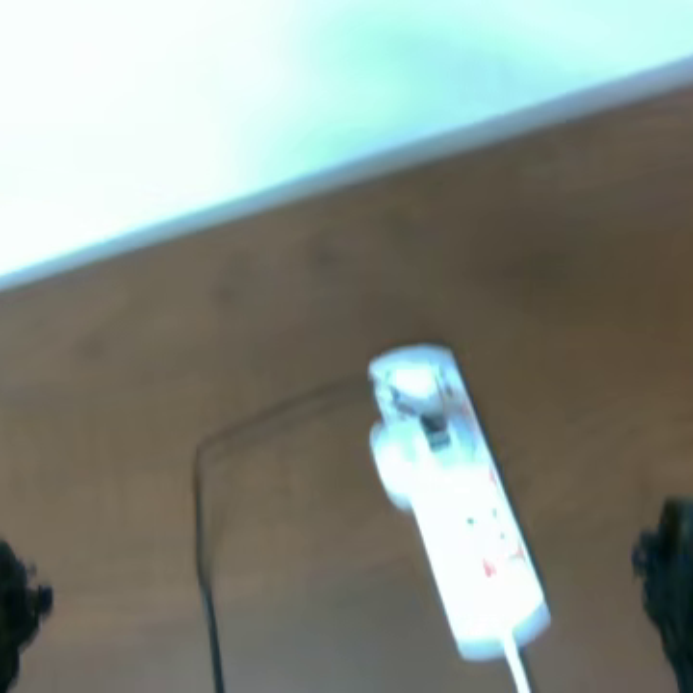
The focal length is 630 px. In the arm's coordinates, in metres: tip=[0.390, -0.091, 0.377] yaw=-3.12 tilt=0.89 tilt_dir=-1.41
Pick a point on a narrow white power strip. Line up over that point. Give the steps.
Narrow white power strip: at (428, 443)
Where the gripper would land: (405, 627)
Error right in the image ~ 0.023 m
Error up in the image ~ 0.116 m
Image right, in the arm's axes = (cos(yaw), sin(yaw)) = (cos(-3.12), sin(-3.12)) = (-1.000, -0.022)
Image up, in the arm's axes = (-sin(yaw), cos(yaw)) = (0.022, -1.000)
Move = error right * image right + error up * image up = 0.023 * (-1.000, -0.022) + 0.116 * (0.022, -1.000) = (-0.020, -0.117) m
Goal = tip + move = (0.390, -0.091) + (-0.020, -0.117) = (0.370, -0.208) m
Distance to move = sqrt((-0.020)**2 + (-0.117)**2) = 0.119 m
Already lined up (within 0.02 m)? 0.119 >= 0.02, so no
